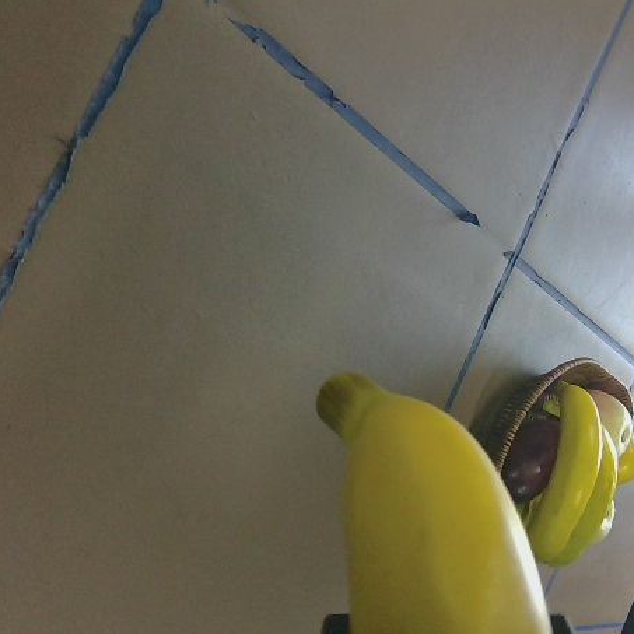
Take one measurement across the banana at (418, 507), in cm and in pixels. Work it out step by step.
Physical size ≈ 4.0 cm
Edge pixels: (344, 519), (506, 494)
Size in pixels = √((506 - 344)² + (519 - 494)²) = 164 px
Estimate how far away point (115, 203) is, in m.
0.35
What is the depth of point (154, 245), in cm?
37.0
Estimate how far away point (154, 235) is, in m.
0.37
